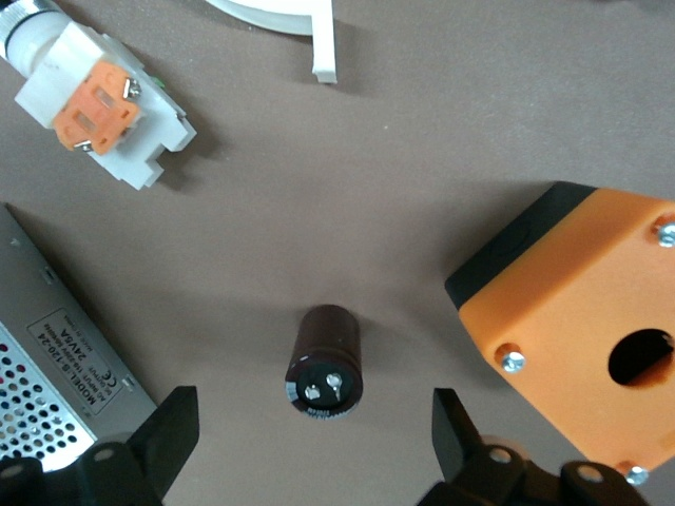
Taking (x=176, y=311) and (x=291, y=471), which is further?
(x=291, y=471)

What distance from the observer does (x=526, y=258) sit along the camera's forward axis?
14.5cm

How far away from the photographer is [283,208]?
18.1cm

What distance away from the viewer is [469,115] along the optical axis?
168 mm

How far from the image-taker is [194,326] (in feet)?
0.65

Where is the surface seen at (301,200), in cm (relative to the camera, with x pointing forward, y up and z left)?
(18.0, 2.5, 1.7)

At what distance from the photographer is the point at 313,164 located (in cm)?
17.5

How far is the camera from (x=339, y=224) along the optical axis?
0.599 feet

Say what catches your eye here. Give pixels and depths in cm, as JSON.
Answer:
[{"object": "orange box", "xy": [580, 326], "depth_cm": 12.3}, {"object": "capacitor", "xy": [326, 364], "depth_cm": 15.1}, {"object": "perforated metal power supply", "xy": [52, 359], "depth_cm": 16.9}]

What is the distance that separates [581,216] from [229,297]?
0.491 feet

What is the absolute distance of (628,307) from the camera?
121mm

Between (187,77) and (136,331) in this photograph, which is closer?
(187,77)

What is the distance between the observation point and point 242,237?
18.5 centimetres

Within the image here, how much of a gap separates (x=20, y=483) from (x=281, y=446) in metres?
0.14

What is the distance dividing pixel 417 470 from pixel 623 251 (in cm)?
16.1

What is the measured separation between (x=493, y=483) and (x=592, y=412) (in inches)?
2.35

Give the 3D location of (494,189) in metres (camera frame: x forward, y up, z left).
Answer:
(0.176, 0.030, -0.066)

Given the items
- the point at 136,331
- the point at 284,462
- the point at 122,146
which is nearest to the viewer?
the point at 122,146
